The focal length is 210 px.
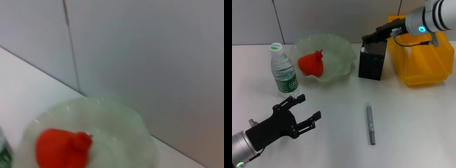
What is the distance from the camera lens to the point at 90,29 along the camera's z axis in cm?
36.2

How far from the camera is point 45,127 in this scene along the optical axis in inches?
14.59

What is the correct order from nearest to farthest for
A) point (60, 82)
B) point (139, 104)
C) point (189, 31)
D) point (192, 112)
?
point (189, 31) < point (192, 112) < point (139, 104) < point (60, 82)

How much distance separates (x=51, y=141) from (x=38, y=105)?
0.581 ft

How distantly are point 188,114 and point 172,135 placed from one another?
65 mm

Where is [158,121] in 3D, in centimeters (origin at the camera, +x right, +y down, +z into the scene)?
(7.8, 6.6, 37.6)

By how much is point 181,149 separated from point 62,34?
31.0cm

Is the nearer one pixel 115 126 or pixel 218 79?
pixel 218 79

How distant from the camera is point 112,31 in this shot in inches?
13.09

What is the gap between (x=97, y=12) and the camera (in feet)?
1.091

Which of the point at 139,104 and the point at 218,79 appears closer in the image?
the point at 218,79

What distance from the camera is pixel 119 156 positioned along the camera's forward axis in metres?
0.370

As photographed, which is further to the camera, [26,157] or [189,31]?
[26,157]

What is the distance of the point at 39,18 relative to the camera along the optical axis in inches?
17.34

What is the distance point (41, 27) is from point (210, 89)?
355mm

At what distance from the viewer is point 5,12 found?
525mm

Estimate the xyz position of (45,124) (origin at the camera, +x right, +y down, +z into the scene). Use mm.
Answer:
(-120, 71, 373)

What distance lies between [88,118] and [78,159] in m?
0.093

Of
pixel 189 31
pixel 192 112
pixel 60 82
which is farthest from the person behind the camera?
pixel 60 82

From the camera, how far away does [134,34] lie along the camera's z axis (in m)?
0.310

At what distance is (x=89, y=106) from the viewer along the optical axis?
40.7 centimetres

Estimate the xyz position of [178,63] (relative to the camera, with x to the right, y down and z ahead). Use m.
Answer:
(0.086, -0.028, 0.288)

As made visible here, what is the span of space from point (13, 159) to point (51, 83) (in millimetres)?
241
